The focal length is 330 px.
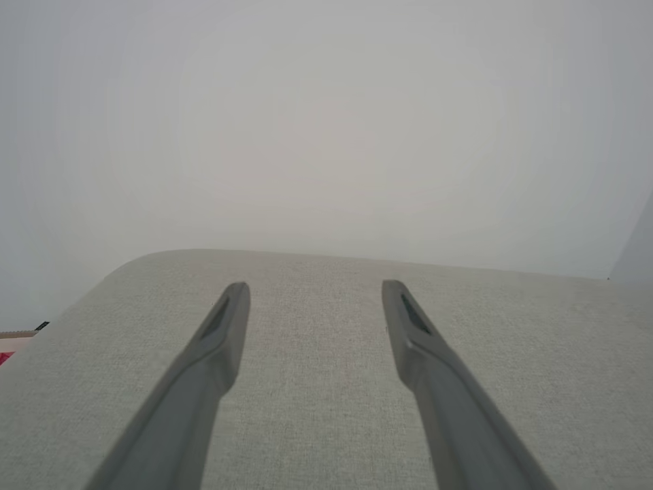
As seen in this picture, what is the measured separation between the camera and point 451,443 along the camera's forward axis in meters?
0.066

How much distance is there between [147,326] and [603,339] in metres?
0.475

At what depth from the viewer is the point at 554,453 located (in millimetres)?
243

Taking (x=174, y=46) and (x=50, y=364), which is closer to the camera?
(x=50, y=364)

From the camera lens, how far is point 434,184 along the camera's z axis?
0.667 m

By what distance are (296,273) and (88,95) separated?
0.526 m

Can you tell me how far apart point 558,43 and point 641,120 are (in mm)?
239

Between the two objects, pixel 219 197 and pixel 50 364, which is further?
pixel 219 197

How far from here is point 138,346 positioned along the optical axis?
320mm

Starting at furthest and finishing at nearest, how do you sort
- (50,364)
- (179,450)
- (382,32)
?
(382,32)
(50,364)
(179,450)

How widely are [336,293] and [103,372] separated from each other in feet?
0.805

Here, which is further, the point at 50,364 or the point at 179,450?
the point at 50,364

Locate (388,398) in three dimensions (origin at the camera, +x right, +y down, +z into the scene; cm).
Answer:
(5.1, 12.7, 27.9)

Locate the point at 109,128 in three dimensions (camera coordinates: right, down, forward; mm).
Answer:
(-415, -224, 619)

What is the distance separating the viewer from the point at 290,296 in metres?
0.400

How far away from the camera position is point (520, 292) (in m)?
0.418

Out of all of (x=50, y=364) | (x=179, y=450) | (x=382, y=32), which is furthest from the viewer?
(x=382, y=32)

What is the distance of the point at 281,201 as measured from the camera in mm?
680

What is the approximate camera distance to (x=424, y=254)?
0.734 metres

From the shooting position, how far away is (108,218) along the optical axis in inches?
27.90

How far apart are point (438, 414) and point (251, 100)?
0.623m

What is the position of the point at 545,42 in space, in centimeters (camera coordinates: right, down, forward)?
(36.5, -33.7, 53.8)

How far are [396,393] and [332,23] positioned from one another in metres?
0.546
